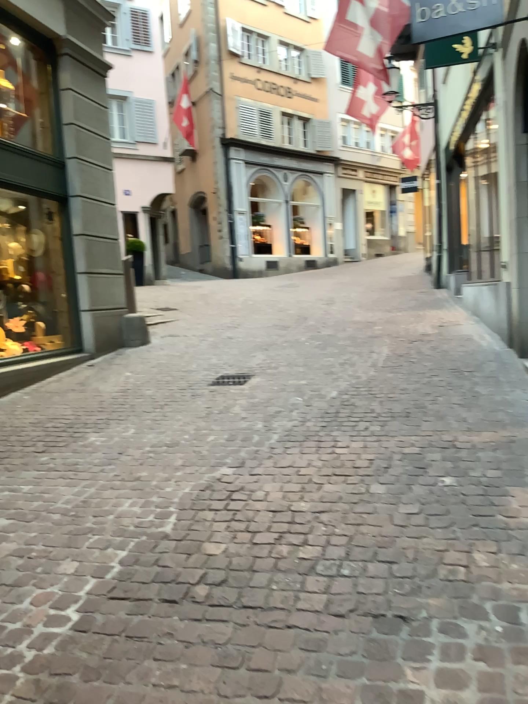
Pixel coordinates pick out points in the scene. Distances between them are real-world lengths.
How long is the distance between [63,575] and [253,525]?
0.82 meters

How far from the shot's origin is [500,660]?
169cm

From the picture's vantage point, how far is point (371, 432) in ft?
12.4

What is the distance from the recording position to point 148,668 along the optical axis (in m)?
1.82

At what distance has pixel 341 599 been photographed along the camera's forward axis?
2.05 meters

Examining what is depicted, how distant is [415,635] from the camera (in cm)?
183

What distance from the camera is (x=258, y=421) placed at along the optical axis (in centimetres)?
424

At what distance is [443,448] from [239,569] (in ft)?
5.09

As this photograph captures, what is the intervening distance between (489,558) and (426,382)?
2697mm

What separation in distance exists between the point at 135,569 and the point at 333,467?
1264 millimetres

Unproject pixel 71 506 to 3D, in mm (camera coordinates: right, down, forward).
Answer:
(-998, 844, 3084)

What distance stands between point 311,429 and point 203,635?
83.4 inches

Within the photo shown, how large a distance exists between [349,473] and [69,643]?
1.64m

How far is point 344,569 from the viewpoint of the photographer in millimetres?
2236

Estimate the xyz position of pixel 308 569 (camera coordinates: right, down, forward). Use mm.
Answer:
(173, 862, 2264)

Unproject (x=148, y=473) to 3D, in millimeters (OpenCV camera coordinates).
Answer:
(-664, 748, 3434)

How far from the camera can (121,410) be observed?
489 centimetres

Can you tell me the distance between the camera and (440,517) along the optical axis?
8.38 feet
